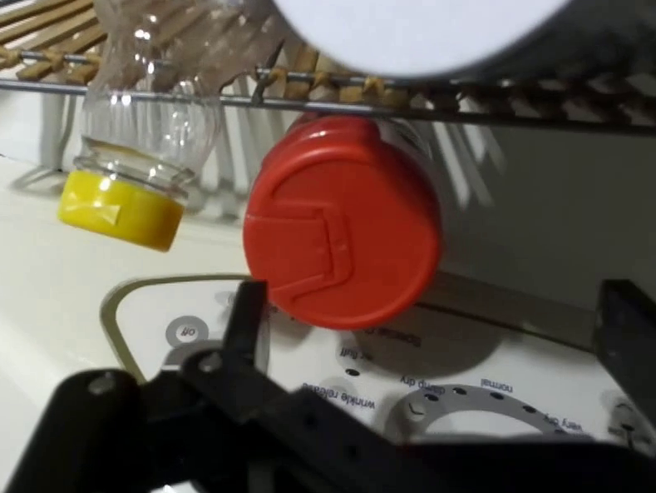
Q1. Between pixel column 535, row 435 and the red bottle at column 344, row 227, how far is it in cm? Roughly is fine.
A1. approx 14 cm

Q2. Estimate how far from the lens the red bottle at column 344, row 227 is. (in cm) Roughly is fine.
A2. 19 cm from the camera.

Q3. does pixel column 231, row 227 sit further than 60 cm away from the lens
(yes/no)
A3. no

Q4. Would pixel column 362, row 322 be farther from the viewpoint than pixel column 246, row 326? (yes/no)
A4. yes

Q5. Find the distance between pixel column 286, row 114 and the camera. (in cm) Roughly is fine.
A5. It's roughly 30 cm from the lens.

